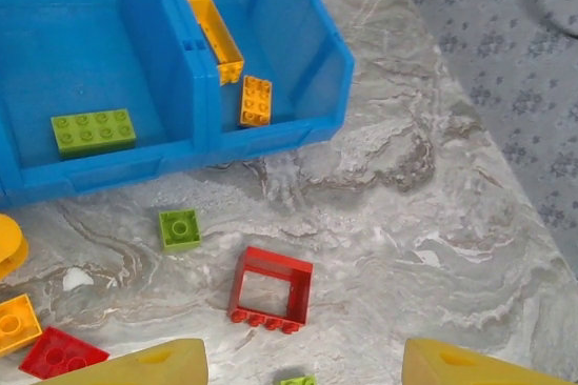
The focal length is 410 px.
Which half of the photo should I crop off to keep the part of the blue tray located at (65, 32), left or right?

Right

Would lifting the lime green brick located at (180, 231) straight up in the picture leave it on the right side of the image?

No

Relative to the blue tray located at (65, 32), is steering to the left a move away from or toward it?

Toward

